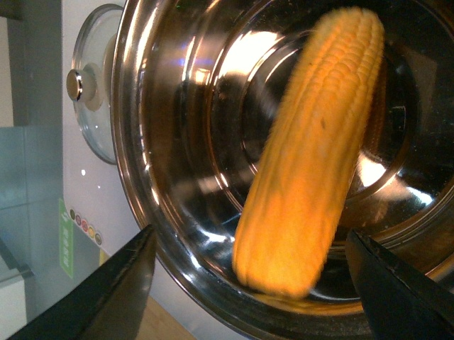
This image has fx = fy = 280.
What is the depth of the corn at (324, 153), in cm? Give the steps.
Physical size ≈ 5.0 cm
Opposite edges: (268, 135), (356, 164)
Apparent size = √((356 - 268)² + (164 - 135)²) = 93 px
Distance = focal length · physical size / apparent size = 280 · 5.0 / 93 = 15.1 cm
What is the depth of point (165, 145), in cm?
22.5
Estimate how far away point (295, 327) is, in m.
0.142
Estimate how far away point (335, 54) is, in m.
0.149
